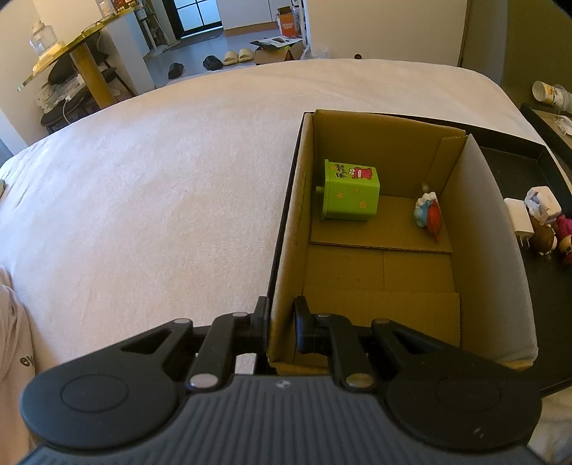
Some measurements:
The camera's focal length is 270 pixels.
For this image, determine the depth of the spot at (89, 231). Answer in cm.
32
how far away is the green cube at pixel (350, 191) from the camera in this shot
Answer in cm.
21
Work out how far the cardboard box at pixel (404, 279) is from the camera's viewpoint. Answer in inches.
8
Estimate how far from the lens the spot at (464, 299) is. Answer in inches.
7
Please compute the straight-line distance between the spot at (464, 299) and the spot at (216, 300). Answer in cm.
22
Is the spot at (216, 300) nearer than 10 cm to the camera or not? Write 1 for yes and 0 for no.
0
